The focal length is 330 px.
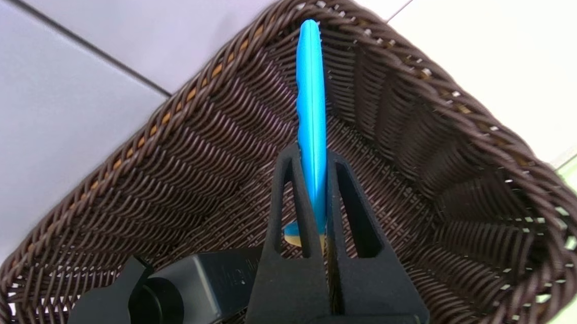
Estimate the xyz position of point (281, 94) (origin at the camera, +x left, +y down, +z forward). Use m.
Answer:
(0.005, -0.047, 0.231)

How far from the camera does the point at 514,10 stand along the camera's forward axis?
25.1 cm

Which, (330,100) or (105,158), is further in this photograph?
(330,100)

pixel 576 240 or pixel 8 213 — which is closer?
pixel 576 240

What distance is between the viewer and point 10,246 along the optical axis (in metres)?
0.211

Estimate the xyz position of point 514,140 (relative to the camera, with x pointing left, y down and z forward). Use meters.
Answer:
(-0.096, -0.009, 0.139)

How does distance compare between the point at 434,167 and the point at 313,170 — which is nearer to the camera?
the point at 313,170

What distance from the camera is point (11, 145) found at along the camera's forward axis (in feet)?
0.515

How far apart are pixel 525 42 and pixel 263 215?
0.237m

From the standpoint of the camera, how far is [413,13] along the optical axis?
0.909 feet

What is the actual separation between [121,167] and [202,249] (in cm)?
11.1

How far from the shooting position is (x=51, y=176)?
0.615 feet

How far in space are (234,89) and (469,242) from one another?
0.533 ft

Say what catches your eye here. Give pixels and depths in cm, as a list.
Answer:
- black bottle (192, 290): 15.5 cm
- brown basket (115, 177): 19.7 cm
- utensil (312, 122): 11.4 cm

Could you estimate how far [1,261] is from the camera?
21.6cm

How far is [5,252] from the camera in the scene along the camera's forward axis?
21.2 cm

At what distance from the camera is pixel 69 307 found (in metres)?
0.231

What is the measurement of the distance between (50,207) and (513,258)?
10.18 inches
